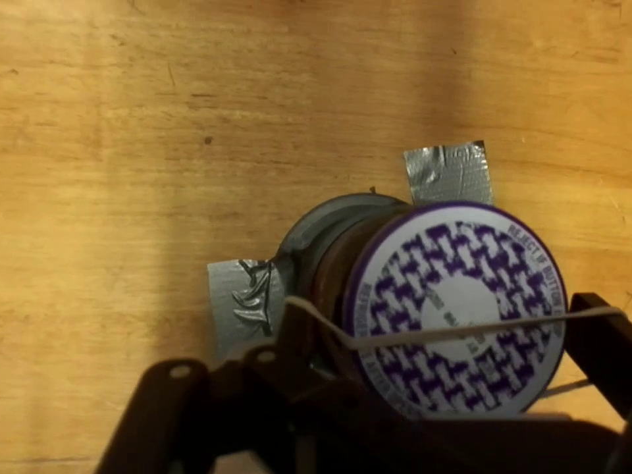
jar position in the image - (460, 263)
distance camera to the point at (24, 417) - 24.4 centimeters.
